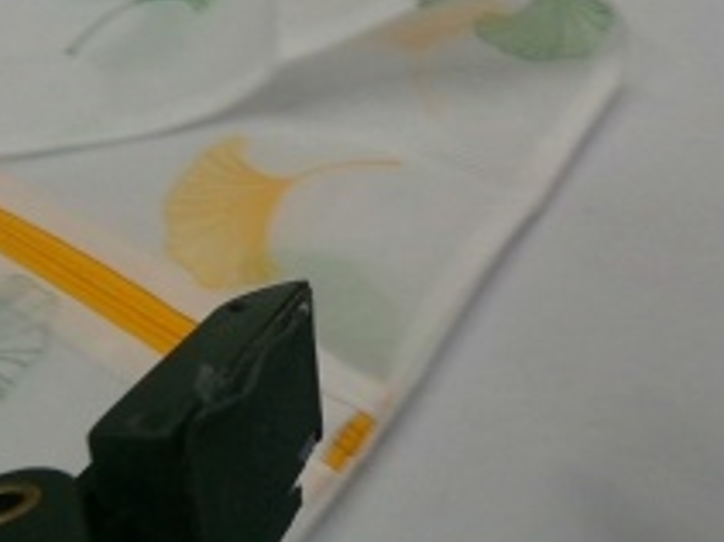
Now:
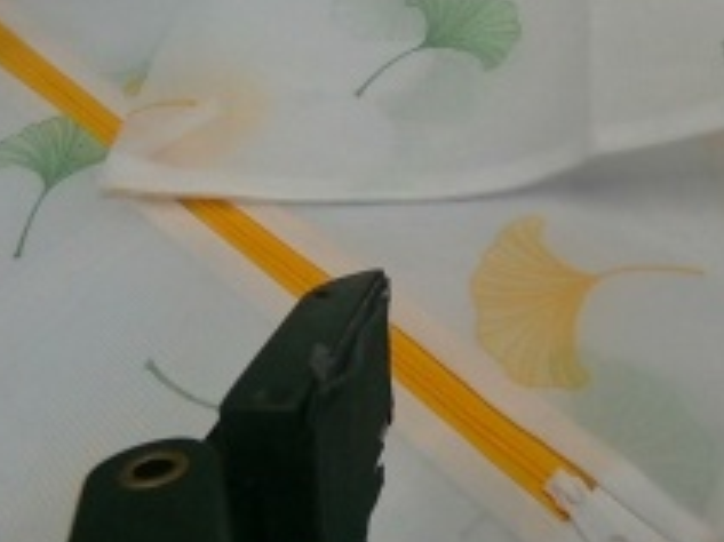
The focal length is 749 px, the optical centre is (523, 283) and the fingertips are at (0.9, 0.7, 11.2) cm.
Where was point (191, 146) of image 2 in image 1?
out of view
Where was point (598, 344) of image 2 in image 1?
[290, 240]
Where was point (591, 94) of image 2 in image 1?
[278, 10]
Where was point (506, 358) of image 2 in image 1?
[195, 266]
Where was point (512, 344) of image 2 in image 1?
[203, 252]
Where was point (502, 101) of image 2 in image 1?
[209, 36]
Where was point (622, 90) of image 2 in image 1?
[306, 1]
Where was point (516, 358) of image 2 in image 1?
[206, 264]
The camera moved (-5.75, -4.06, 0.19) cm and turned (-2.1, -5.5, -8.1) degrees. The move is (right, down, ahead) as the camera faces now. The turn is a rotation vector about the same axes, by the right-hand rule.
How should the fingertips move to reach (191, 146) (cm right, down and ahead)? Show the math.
Same point in image 1: out of view, so can't triangulate
Estimated depth ~ 24.0 cm
Right of the camera = (x - centre x) * depth / focal length = (191 - 523) * 24.0 / 749 = -10.6 cm
Down from the camera = (y - centre y) * depth / focal length = (146 - 283) * 24.0 / 749 = -4.4 cm
Offset = (right, down, depth) - fingertips = (-10.6, -4.4, 24.0) - (0.9, 0.7, 11.2) = (-11.5, -5.1, 12.8) cm
Would closing now pinch that exact spot? no
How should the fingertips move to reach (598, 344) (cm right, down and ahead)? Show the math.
Same point in image 1: (290, 240)
Lens distortion: small
Without the rotation = (290, 240) rotated by (2.1, 5.5, 8.1) degrees = (376, 187)
Shift in x = 376 - 598 = -222 px
Pixels from centre = 376 - 523 = -147 px
Depth = (focal length * move right - pixels from centre * move ahead) / shift = (749 * (-5.75) - (-147) * 0.19) / (-222) = (-4306.75 - (-27.93)) / (-222) = -4278.82 / (-222) = 19.3 cm
Right of the camera = (x - centre x) * depth / focal length = (598 - 523) * 19.3 / 749 = 1.9 cm
Down from the camera = (y - centre y) * depth / focal length = (344 - 283) * 19.3 / 749 = 1.6 cm
Offset = (right, down, depth) - fingertips = (1.9, 1.6, 19.3) - (0.9, 0.7, 11.2) = (1.0, 0.9, 8.1) cm
Would closing now pinch that exact spot? no
